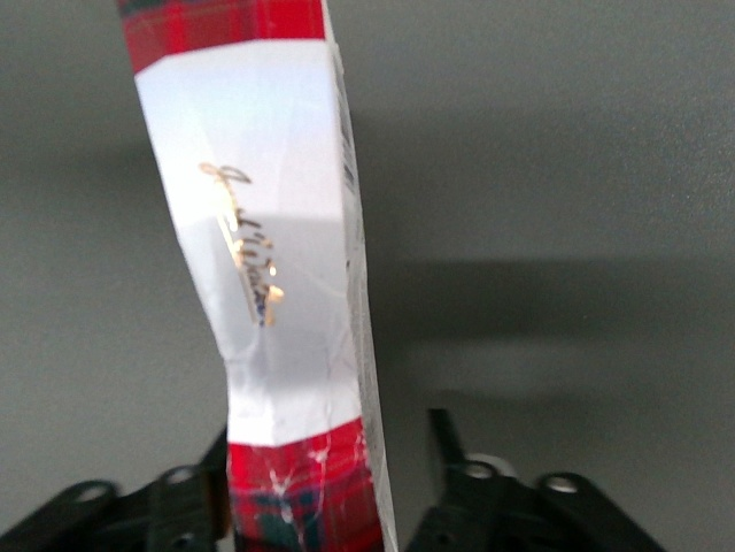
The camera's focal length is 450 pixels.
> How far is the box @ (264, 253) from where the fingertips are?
roughly 9.9 cm
